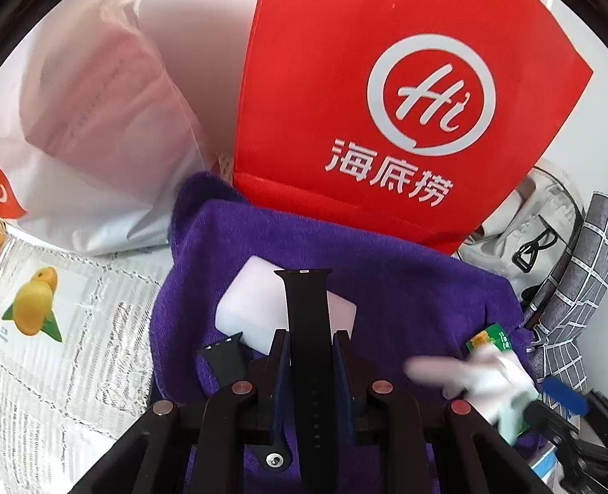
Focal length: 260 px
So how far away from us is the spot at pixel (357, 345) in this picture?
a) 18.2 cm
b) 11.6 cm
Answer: a
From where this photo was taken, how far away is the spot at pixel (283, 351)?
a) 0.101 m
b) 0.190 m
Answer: a
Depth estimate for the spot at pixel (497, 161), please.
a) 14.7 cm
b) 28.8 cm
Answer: a
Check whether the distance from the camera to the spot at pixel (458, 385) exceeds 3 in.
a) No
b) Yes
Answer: b
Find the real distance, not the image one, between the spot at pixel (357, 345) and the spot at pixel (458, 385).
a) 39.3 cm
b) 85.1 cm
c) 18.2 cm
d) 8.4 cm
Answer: d
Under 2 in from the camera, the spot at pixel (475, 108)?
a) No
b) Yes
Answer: a
